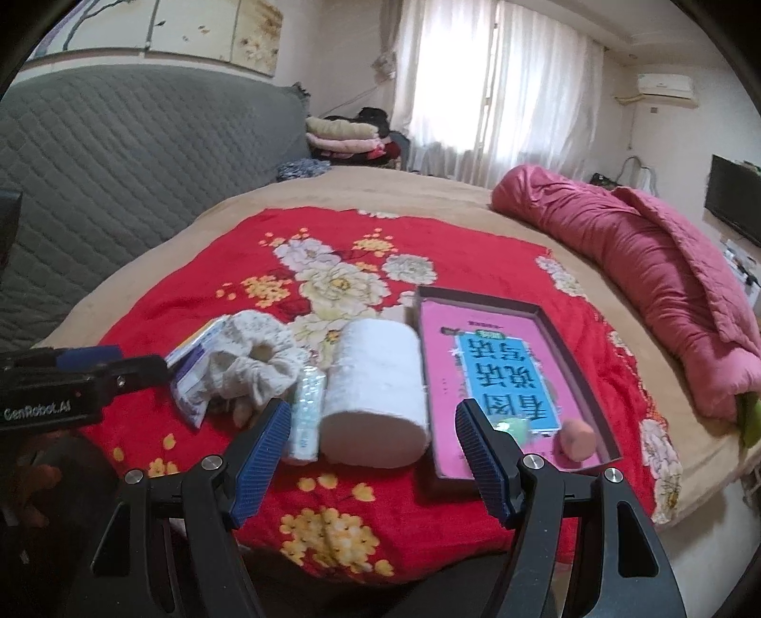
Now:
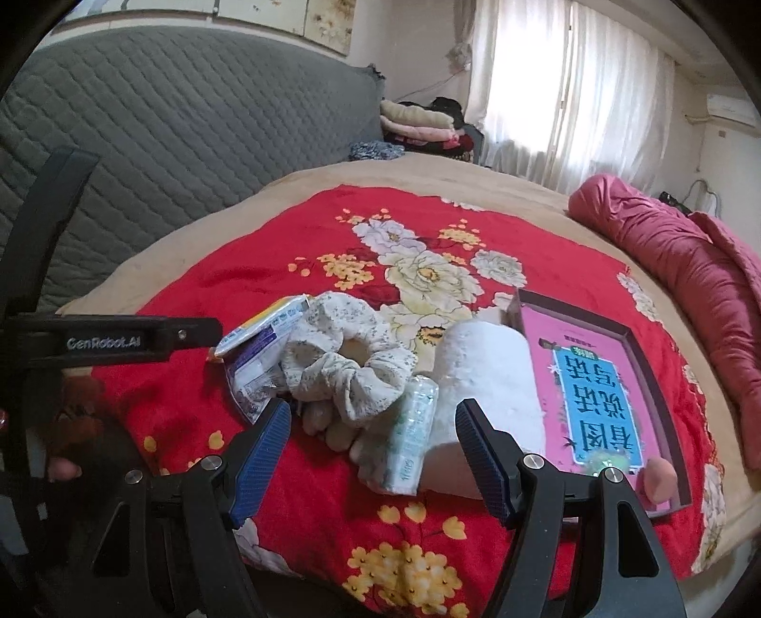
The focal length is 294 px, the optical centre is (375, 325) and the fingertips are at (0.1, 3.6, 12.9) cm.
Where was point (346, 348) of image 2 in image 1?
[256, 352]
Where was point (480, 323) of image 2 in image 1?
[364, 320]
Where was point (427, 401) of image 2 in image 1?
[314, 385]
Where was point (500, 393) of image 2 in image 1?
[375, 373]
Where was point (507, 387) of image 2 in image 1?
[382, 367]
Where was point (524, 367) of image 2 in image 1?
[407, 351]
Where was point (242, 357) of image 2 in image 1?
[182, 370]
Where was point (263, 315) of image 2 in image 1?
[195, 335]
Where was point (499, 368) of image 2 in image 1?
[377, 353]
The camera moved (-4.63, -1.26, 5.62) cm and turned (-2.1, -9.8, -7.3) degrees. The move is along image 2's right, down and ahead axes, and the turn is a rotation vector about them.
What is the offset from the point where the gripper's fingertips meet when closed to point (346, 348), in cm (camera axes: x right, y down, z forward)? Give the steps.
Match in image 1: (256, 352)
Lens distortion: too large to triangulate
Estimated depth ≈ 22.3 cm
Right of the camera = (x - centre x) * depth / focal length = (346 - 375) * 22.3 / 294 = -2.2 cm
Down from the camera = (y - centre y) * depth / focal length = (348 - 325) * 22.3 / 294 = 1.7 cm
Offset = (right, down, depth) - fingertips = (-2.2, 1.7, 22.3) - (0.1, 3.6, 12.9) = (-2.3, -1.9, 9.4) cm
If I closed now, would that point be between the fingertips? no
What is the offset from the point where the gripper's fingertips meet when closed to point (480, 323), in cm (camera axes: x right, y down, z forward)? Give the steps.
Match in image 1: (364, 320)
Lens distortion: too large to triangulate
Estimated depth ≈ 23.9 cm
Right of the camera ≈ 8.9 cm
Down from the camera ≈ -0.2 cm
Offset = (right, down, depth) - fingertips = (8.9, -0.2, 23.9) - (0.1, 3.6, 12.9) = (8.8, -3.8, 11.0) cm
If I closed now, would that point be between the fingertips? no
